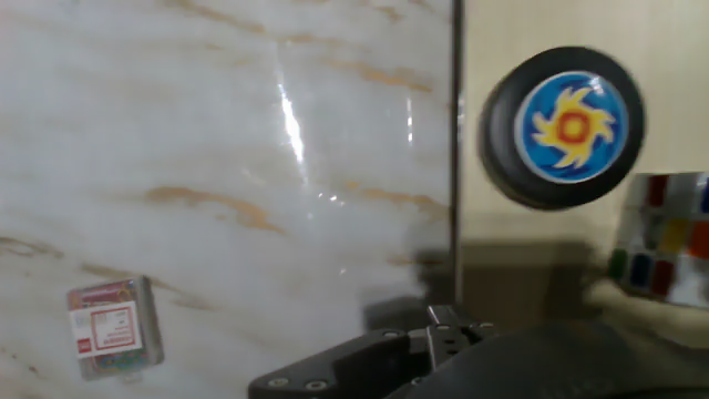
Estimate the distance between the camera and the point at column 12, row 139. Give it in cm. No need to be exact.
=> 27 cm
